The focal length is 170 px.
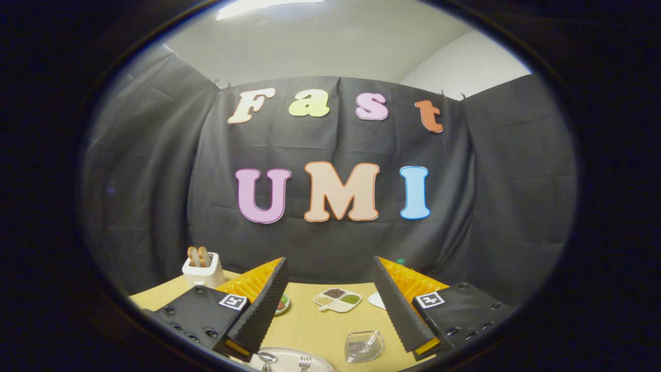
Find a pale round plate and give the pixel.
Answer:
(288, 356)

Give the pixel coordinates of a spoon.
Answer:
[267, 357]

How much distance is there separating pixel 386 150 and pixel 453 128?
0.53 metres

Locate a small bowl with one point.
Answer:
(282, 304)

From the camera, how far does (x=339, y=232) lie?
73.6cm

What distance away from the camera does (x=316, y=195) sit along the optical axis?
2.473 feet

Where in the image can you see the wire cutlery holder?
(364, 345)

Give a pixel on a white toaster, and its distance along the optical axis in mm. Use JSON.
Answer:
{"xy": [204, 272], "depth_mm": 366}

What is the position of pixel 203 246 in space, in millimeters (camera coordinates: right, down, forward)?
(-752, 354, 715)

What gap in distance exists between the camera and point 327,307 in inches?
18.46

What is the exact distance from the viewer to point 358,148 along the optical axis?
783mm

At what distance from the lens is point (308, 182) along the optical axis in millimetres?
759

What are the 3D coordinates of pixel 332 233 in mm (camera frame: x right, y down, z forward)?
(-5, 207, 736)

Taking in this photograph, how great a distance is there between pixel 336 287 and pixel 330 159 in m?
0.67

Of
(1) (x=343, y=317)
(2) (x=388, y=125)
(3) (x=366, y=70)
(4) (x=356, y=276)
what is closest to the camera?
(1) (x=343, y=317)

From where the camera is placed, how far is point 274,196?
29.49 inches

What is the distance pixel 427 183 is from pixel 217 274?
1.02m

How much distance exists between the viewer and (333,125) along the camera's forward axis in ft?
2.60

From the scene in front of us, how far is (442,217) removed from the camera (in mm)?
729

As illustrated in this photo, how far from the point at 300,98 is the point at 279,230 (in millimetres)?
821

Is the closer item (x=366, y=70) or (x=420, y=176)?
(x=420, y=176)
